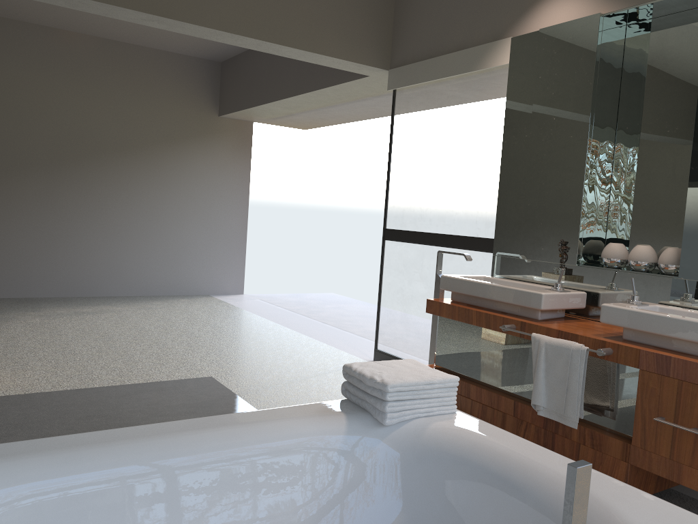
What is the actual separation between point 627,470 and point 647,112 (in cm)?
182

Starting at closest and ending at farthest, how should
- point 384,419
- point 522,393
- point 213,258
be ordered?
point 384,419 < point 522,393 < point 213,258

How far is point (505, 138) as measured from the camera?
371 centimetres

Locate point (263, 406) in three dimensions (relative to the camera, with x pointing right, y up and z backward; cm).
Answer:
(-51, -90, -359)

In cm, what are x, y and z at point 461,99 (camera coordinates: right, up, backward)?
(193, 267, -1036)

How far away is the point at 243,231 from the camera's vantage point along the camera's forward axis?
319 inches

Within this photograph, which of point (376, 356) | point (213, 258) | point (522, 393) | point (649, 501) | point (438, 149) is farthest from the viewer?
point (213, 258)

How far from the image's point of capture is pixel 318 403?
2121mm

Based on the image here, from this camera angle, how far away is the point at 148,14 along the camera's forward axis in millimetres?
3727

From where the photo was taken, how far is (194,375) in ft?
13.6

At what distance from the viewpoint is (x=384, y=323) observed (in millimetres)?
11387

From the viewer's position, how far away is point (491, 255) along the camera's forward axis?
20.1 feet

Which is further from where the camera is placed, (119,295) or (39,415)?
(119,295)

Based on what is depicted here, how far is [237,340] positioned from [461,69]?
2.93 meters

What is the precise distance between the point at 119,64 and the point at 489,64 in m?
4.92

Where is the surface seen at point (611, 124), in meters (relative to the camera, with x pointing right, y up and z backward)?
(1.43, 0.72, -3.30)

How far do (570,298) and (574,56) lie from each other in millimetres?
1321

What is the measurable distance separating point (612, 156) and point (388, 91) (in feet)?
8.60

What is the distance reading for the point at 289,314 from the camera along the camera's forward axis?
6837mm

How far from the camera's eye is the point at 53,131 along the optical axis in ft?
22.2

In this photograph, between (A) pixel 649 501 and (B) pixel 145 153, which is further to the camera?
(B) pixel 145 153

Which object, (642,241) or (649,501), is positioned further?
(642,241)

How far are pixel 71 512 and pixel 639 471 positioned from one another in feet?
7.21
